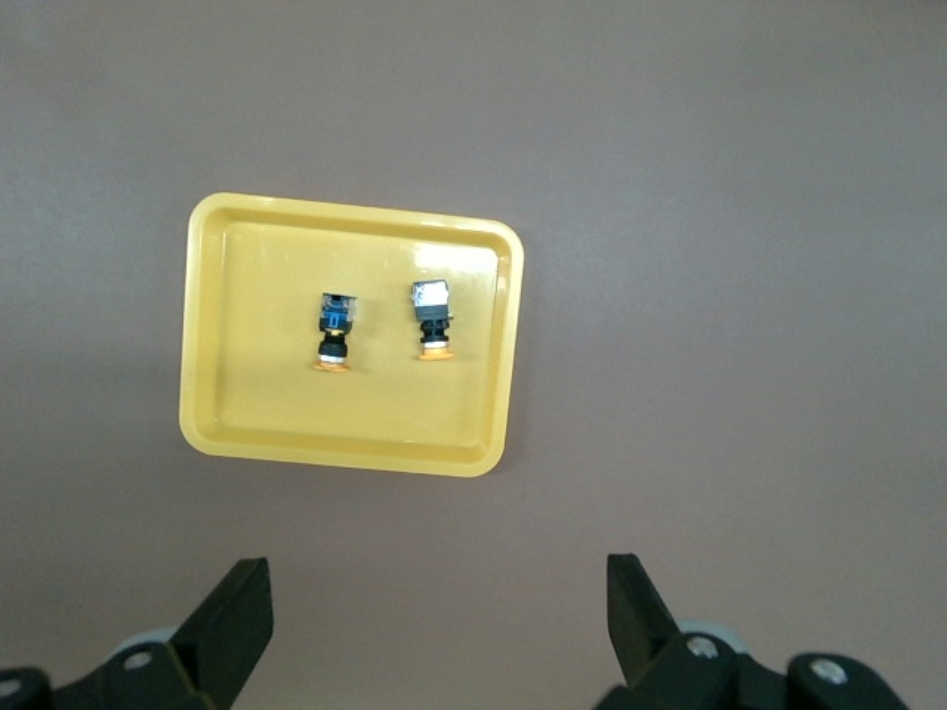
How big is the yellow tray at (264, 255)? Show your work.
Actual size ≈ 33.1 cm
Edge pixels: (183, 320), (513, 352)
Size in the image = √((513 − 183)² + (352 − 320)²) = 332 px
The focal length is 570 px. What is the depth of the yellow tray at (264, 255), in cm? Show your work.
Depth = focal length × actual size / size in the image = 570 × 33.1 / 332 = 56.8 cm
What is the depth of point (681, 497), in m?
0.627
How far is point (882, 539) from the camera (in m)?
0.639
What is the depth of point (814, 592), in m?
0.643
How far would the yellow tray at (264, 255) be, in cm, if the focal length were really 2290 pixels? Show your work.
Depth = focal length × actual size / size in the image = 2290 × 33.1 / 332 = 228.3 cm
